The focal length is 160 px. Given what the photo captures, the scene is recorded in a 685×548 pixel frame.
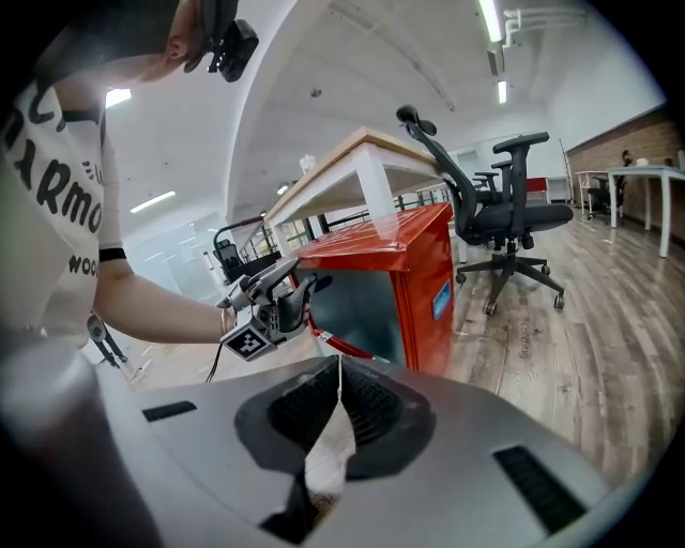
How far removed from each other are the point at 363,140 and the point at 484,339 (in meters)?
0.808

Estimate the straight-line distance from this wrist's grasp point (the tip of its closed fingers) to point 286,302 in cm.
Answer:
17.8

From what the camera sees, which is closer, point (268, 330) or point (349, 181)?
point (268, 330)

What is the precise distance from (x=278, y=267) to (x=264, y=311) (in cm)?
7.7

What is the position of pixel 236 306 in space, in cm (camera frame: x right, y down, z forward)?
(-16.3, 4.8, 22.3)

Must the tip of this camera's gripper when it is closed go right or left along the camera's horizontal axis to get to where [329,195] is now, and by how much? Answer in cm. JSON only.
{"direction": "left", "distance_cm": 3.8}

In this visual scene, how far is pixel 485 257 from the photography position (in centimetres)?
119.4

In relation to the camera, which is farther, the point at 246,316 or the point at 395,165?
the point at 395,165

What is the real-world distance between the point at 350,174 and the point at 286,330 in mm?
412

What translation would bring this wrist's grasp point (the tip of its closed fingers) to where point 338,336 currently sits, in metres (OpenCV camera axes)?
(0.002, 0.088, 0.255)

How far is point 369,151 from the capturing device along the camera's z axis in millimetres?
327

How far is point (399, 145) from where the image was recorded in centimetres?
37.8

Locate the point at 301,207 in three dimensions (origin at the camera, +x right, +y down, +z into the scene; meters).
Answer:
(-0.164, -0.284, 0.628)

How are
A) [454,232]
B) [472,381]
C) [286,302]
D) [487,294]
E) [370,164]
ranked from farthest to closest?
[454,232] → [487,294] → [472,381] → [370,164] → [286,302]

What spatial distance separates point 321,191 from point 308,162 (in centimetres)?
37.3

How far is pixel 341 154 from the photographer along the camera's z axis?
0.362m

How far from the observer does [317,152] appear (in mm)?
4600

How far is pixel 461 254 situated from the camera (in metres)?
1.180

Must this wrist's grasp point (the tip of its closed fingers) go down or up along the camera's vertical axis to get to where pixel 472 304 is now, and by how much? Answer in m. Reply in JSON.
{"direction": "down", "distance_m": 0.101}

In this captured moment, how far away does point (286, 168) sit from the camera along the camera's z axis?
488.0 cm

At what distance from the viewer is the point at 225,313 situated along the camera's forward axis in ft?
0.742

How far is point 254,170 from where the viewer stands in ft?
13.820

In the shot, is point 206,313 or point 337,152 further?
point 337,152

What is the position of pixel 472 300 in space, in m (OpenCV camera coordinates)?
(0.733, 0.136, 0.751)

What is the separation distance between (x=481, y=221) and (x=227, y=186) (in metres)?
4.016

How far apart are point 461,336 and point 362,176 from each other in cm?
72.1

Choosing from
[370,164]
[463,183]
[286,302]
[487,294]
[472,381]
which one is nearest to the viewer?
[286,302]
